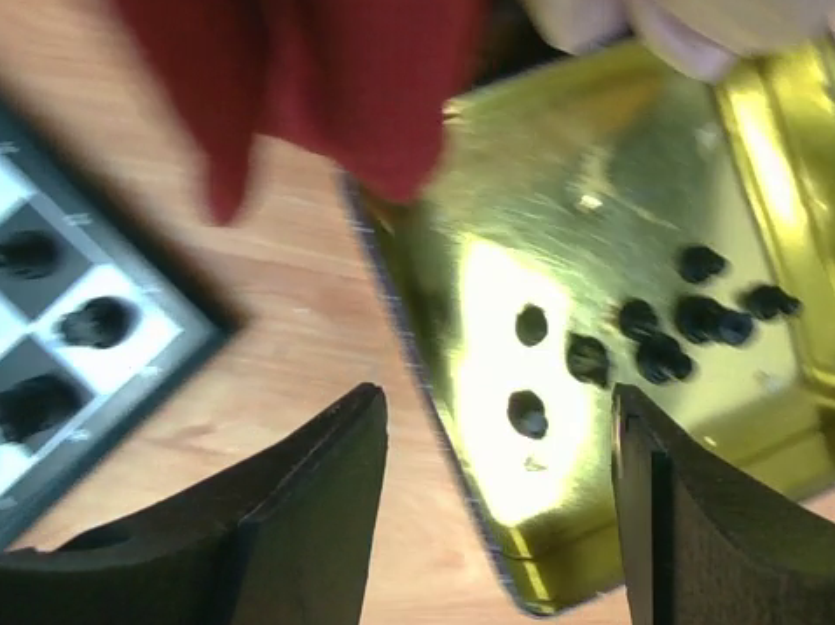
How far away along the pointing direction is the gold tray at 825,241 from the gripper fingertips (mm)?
138

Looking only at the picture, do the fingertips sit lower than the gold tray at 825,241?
yep

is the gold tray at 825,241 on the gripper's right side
yep

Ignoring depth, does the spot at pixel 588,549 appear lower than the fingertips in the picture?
yep

